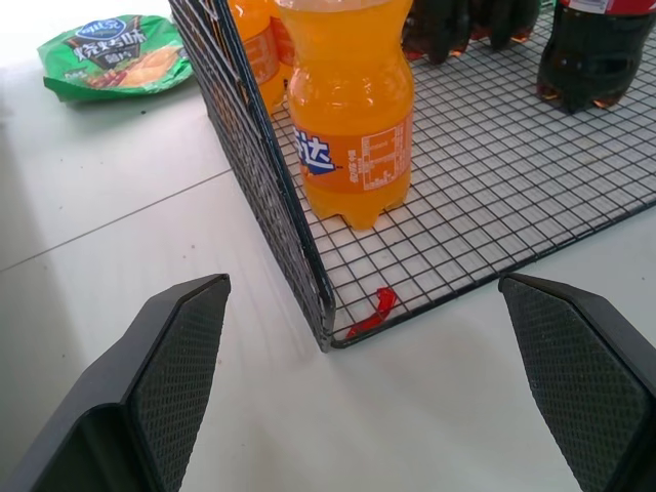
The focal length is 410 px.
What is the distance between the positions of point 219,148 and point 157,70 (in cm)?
13.0

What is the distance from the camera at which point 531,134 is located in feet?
0.895

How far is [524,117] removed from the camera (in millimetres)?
287

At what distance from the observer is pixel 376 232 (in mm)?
233

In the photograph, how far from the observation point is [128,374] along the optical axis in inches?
2.43

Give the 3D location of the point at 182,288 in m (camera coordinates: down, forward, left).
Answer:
(0.009, 0.088, 0.031)

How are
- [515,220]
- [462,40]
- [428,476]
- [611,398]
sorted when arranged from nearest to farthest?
[611,398], [428,476], [515,220], [462,40]

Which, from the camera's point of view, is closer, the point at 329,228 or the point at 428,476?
the point at 428,476

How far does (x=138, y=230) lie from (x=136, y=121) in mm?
129

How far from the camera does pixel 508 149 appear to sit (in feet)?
0.871

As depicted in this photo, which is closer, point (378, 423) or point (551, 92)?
point (378, 423)

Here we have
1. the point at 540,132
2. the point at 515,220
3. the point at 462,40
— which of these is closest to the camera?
the point at 515,220

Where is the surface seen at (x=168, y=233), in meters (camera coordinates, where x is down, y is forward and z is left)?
(-0.009, 0.246, 0.097)

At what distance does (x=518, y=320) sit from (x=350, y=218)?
0.139m

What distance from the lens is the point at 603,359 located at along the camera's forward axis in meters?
0.066

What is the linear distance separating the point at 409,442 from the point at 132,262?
0.179m

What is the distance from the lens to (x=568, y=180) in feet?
0.783

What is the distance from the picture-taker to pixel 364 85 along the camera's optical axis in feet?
0.567

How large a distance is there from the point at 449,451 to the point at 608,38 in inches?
10.12

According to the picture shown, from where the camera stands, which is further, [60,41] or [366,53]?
[60,41]

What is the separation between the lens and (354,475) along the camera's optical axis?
14.7cm

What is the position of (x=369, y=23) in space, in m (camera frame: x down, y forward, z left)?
(-0.086, 0.154, -0.016)

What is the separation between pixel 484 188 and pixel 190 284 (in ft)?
0.663
